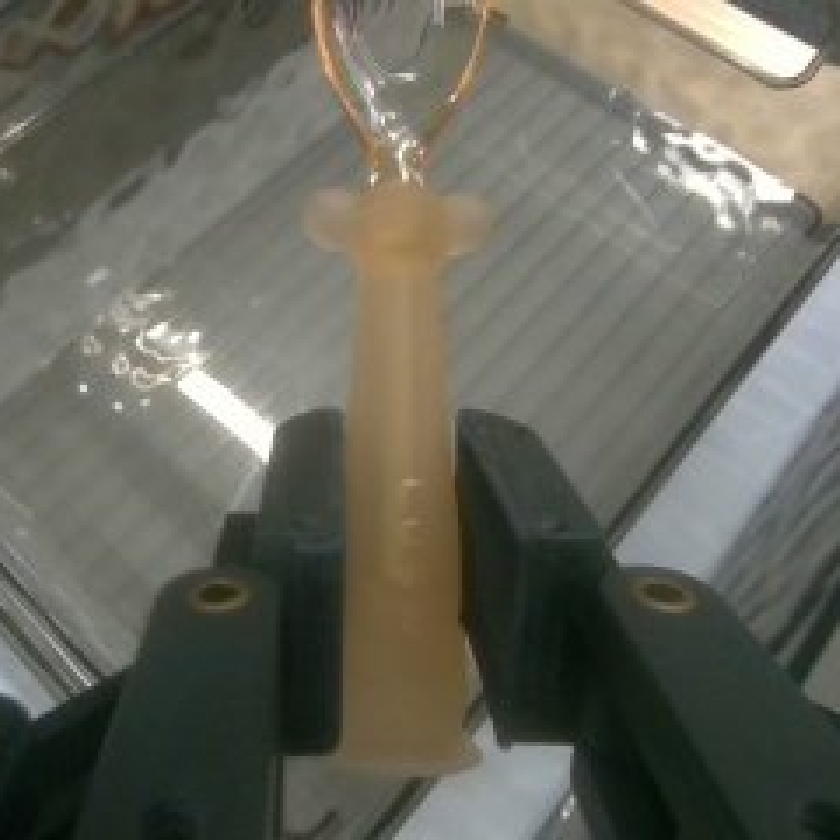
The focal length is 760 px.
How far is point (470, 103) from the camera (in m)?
0.271
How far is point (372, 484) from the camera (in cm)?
8.5
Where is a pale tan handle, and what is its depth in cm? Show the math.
Pixel: (397, 225)
Opposite edges: (397, 187), (397, 771)
Apparent size = 771 − 187 = 584 px
Real size ≈ 6.7 cm
Distance from the camera = focal length × real size ÷ apparent size = 760 × 6.7 ÷ 584 = 8.7 cm
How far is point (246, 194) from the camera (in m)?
0.254
